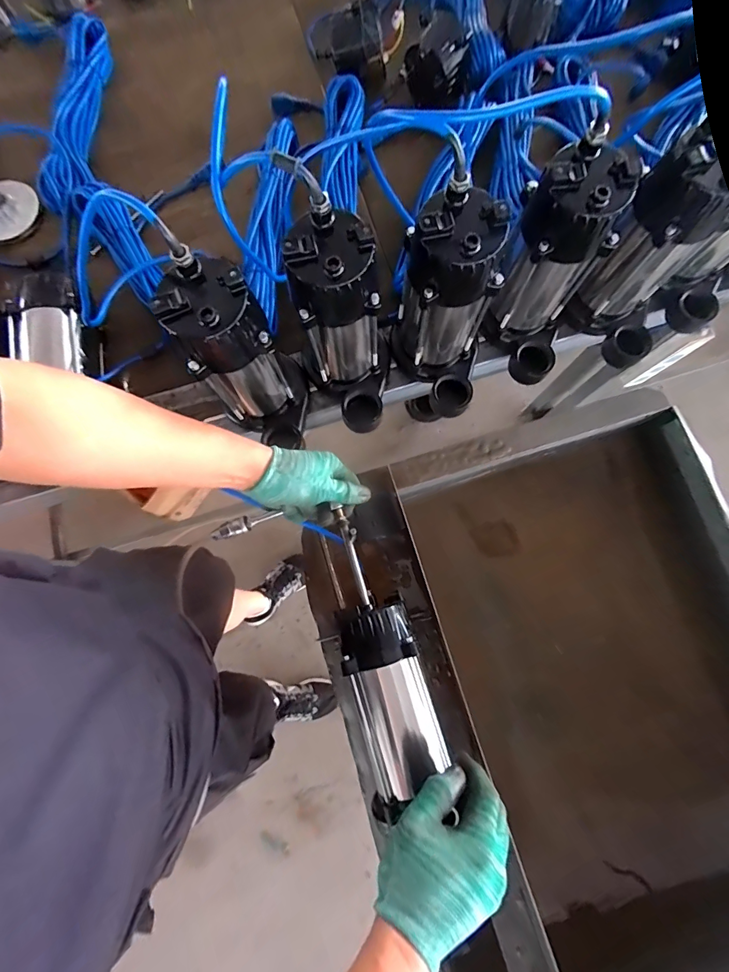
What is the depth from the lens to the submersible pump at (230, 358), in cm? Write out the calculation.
Edges: (170, 244), (293, 448)
Actual size parallel to the image plane ≈ 27.7 cm
Size in the image = √((293 - 170)² + (448 - 244)²) = 238 px
Focal length ≈ 410 px
Distance from the camera = focal length × actual size / size in the image = 410 × 27.7 / 238 = 47.7 cm
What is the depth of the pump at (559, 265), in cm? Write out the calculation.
Edges: (605, 121), (498, 346)
Actual size parallel to the image plane ≈ 30.1 cm
Size in the image = √((605 - 498)² + (346 - 121)²) = 249 px
Distance from the camera = focal length × actual size / size in the image = 410 × 30.1 / 249 = 49.6 cm
